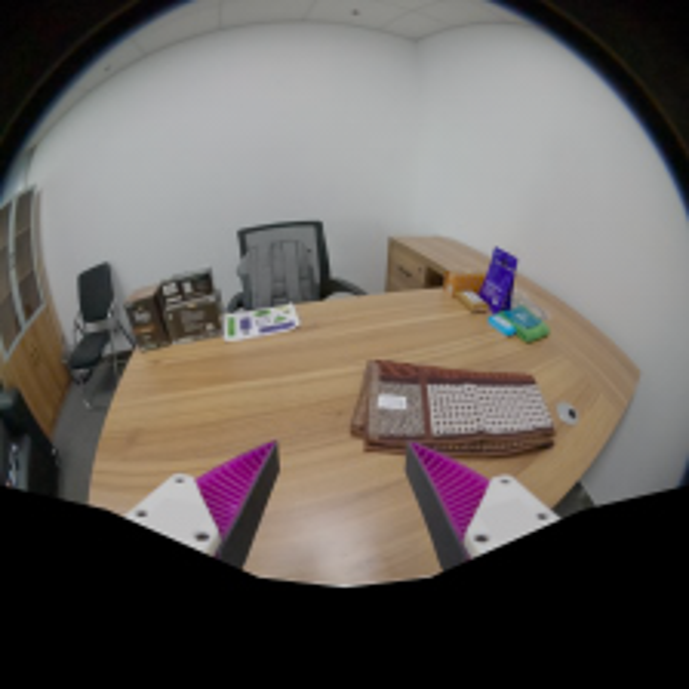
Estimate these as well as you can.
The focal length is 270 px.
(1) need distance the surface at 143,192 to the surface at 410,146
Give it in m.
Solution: 1.83 meters or so.
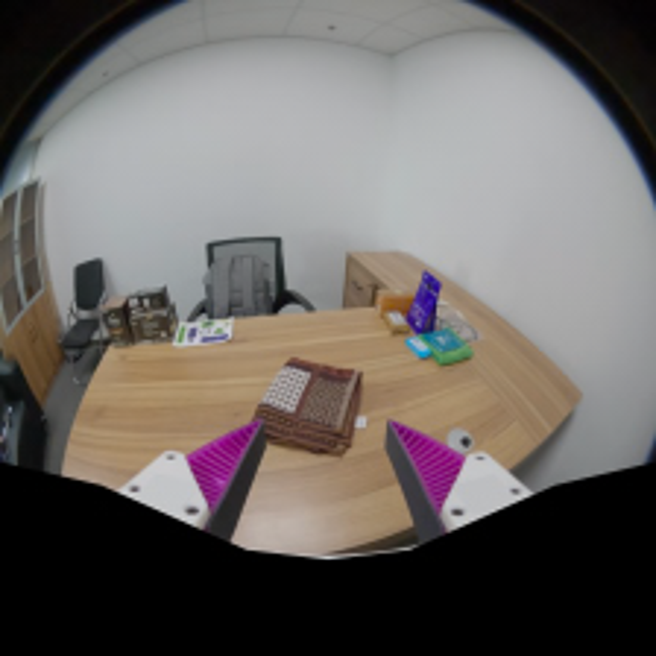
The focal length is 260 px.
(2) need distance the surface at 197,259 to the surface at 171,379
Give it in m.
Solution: 1.33 meters or so.
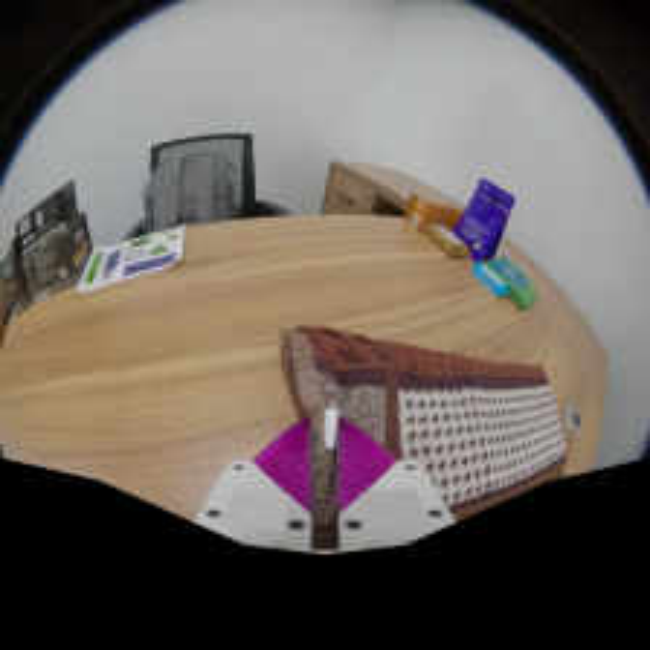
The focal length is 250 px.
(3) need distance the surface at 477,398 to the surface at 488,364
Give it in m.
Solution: 0.06 meters or so.
